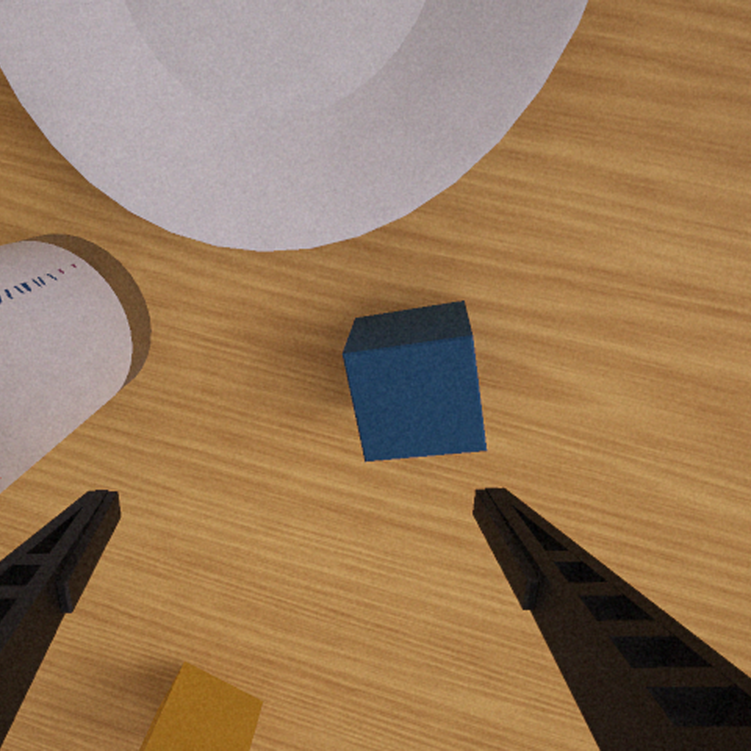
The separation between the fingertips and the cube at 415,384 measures 0.048 m.
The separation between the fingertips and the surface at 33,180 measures 0.141 m.
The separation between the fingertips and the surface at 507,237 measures 0.100 m.
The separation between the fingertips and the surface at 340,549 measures 0.105 m.
